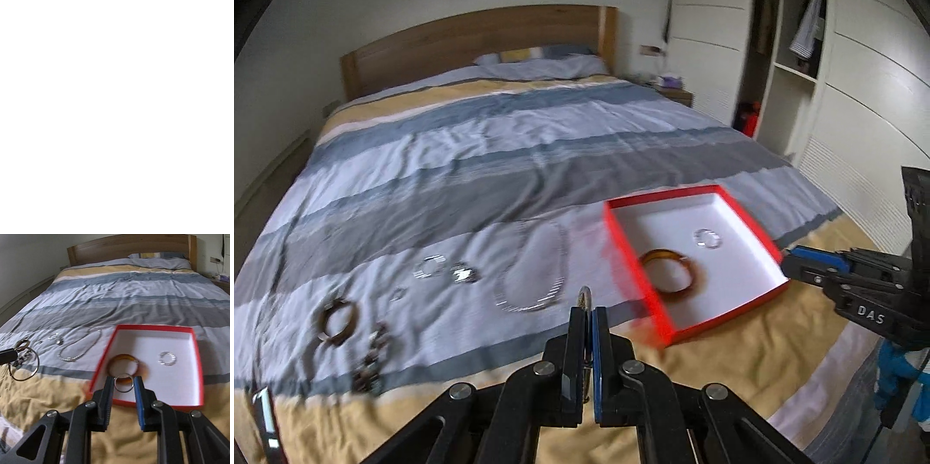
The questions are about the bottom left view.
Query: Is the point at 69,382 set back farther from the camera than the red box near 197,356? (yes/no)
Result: Yes
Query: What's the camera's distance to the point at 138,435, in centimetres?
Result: About 17.5 centimetres
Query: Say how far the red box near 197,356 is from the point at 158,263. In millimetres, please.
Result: About 1373 millimetres
